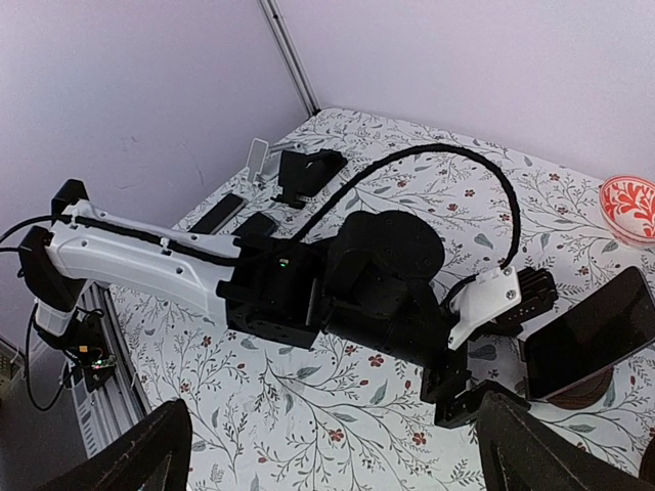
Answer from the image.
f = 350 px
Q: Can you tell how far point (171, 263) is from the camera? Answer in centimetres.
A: 25.6 centimetres.
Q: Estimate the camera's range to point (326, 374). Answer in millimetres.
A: 388 millimetres.
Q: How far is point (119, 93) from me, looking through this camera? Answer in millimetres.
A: 598 millimetres.
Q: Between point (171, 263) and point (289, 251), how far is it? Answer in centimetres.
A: 9.6 centimetres.
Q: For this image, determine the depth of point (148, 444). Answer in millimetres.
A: 69 millimetres.
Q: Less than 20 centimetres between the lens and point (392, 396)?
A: No.
